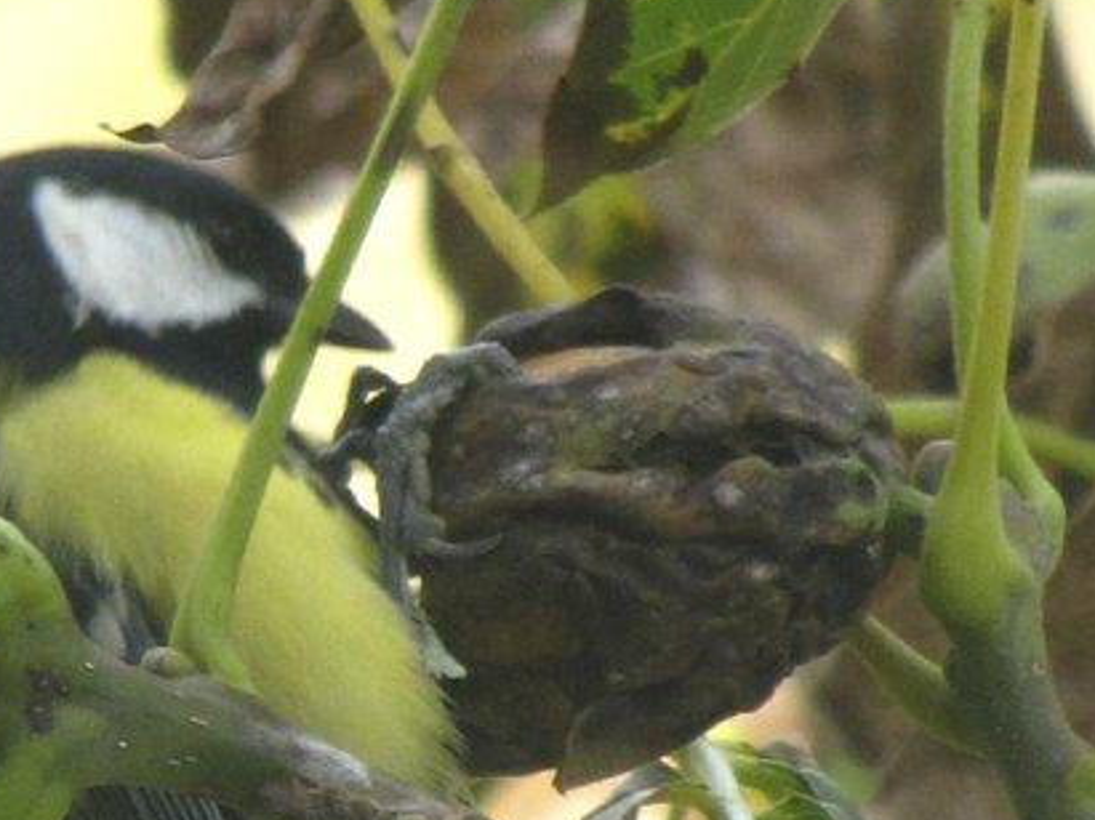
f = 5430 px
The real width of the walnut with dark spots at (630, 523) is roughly 36 millimetres.
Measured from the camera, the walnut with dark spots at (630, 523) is 391 millimetres away.
